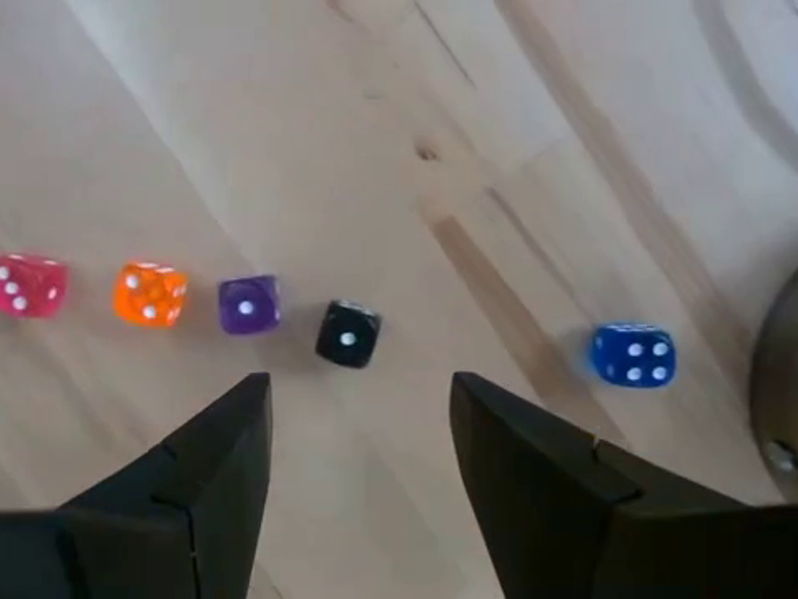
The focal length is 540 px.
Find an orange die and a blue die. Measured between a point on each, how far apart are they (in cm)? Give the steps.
Orange die: pixel (150, 295), depth ≈ 13.2 cm
Blue die: pixel (632, 356), depth ≈ 13.0 cm
Offset in the image plane ≈ 11.8 cm
Depth offset = 13.2 - 13.0 = 0.2 cm
Straight-line distance = √(offset in the image plane² + depth offset²) = √(11.8² + 0.2²) = 11.8 cm
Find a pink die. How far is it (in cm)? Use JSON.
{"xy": [27, 285], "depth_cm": 13.2}
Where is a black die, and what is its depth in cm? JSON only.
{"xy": [348, 333], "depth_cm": 13.2}
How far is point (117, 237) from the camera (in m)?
0.142
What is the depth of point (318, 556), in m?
0.149
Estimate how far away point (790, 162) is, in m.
0.133
